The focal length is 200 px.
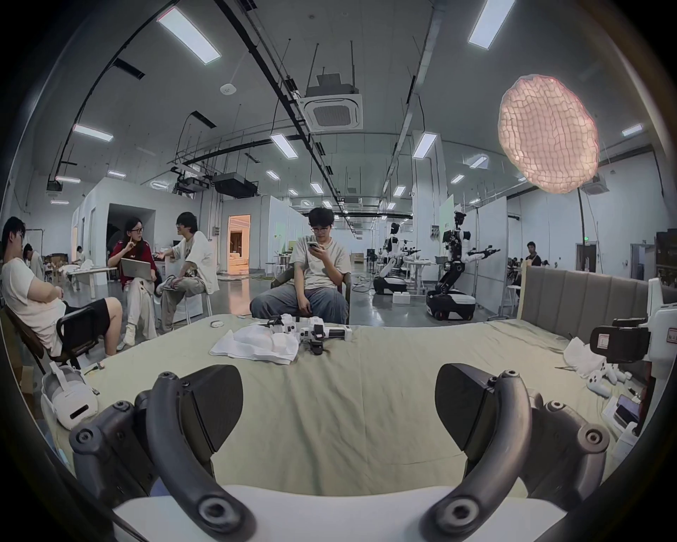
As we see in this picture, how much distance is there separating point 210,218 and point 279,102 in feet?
16.020

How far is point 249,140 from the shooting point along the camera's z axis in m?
5.271

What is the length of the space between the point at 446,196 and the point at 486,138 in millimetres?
2635

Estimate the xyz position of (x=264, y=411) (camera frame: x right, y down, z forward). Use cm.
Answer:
(-18.0, 33.9, 38.3)

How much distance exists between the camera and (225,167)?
19.630ft

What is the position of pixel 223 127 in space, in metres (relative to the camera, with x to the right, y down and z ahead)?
(-3.735, -4.670, 4.660)

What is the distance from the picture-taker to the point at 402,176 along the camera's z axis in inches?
261.45

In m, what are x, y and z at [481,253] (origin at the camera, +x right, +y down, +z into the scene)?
(1.940, -0.246, 2.281)

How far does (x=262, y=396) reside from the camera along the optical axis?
0.443 meters

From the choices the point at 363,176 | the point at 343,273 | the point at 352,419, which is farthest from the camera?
the point at 363,176

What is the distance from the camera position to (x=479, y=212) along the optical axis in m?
2.937

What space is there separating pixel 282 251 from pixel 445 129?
23.764 ft

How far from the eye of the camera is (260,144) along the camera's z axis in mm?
4182

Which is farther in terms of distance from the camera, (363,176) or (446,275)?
(363,176)

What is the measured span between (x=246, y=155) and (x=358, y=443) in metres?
8.169

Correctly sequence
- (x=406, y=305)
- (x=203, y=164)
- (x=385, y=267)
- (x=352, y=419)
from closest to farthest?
(x=352, y=419), (x=406, y=305), (x=385, y=267), (x=203, y=164)

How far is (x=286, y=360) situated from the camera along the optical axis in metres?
0.626

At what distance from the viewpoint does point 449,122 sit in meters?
4.291

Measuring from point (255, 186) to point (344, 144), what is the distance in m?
3.757

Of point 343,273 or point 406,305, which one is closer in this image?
point 343,273

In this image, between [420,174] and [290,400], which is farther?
[420,174]

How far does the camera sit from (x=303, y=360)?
662mm

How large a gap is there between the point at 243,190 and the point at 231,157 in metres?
1.387
